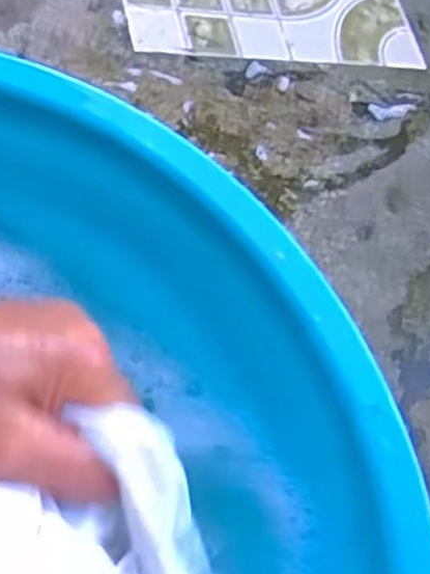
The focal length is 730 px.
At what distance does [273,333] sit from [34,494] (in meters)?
0.12

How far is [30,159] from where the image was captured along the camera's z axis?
35.1 centimetres

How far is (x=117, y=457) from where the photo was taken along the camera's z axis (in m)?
0.27

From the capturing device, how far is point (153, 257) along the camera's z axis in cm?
35.8

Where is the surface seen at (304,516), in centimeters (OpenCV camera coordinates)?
(3.8, 9.9, 31.7)

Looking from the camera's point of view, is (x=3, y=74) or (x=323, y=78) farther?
(x=323, y=78)

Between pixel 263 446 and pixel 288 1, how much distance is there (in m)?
0.49

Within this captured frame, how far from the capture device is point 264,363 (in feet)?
1.07

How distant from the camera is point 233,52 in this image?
2.079 feet

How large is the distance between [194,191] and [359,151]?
0.35 meters

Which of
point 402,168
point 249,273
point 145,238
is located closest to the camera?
point 249,273

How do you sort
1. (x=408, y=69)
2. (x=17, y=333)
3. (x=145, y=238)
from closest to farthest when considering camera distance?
1. (x=17, y=333)
2. (x=145, y=238)
3. (x=408, y=69)

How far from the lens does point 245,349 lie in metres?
0.34

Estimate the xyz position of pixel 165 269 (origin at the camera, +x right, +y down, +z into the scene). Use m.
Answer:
(-0.025, -0.009, 0.357)

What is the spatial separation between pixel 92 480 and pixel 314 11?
21.87 inches

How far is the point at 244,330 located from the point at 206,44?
0.38 m

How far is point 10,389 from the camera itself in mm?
257

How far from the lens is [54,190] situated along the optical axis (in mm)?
360

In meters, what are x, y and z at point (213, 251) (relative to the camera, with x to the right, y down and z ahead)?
(-0.001, -0.016, 0.331)

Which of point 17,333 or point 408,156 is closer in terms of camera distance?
point 17,333

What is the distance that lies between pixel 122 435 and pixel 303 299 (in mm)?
93

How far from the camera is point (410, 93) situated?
0.69 m
